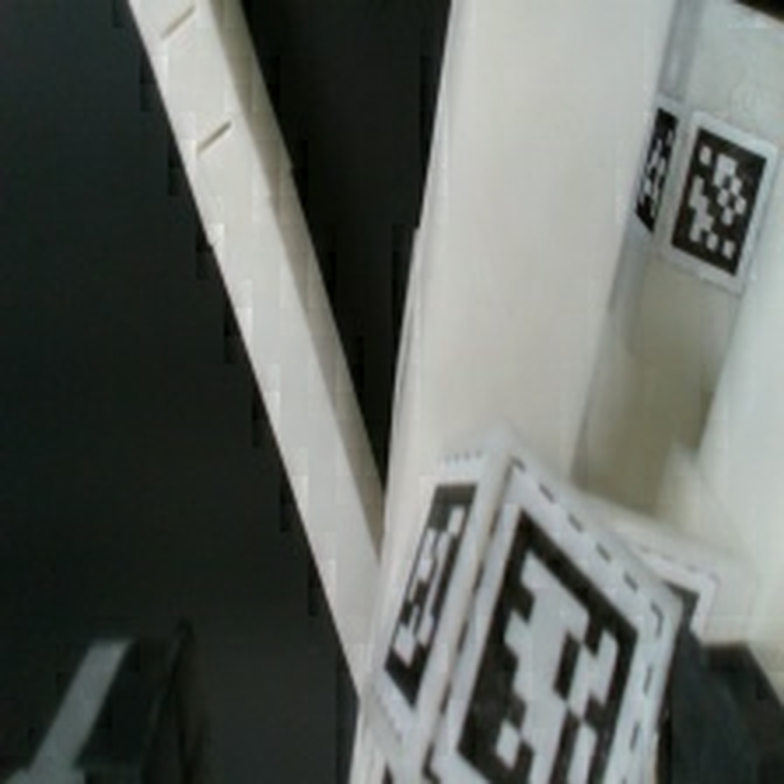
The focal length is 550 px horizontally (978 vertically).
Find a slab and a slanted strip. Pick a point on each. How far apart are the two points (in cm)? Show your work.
Slab: pixel (526, 281), depth ≈ 9.4 cm
Slanted strip: pixel (264, 316), depth ≈ 16.6 cm
Difference across the image ≈ 6.2 cm
Depth difference = 16.6 − 9.4 = 7.2 cm
Straight-line distance = √(difference across the image² + depth difference²) = √(6.2² + 7.2²) = 9.5 cm
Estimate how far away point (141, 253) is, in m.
0.20
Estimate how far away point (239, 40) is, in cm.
16.6
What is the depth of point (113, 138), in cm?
18.7
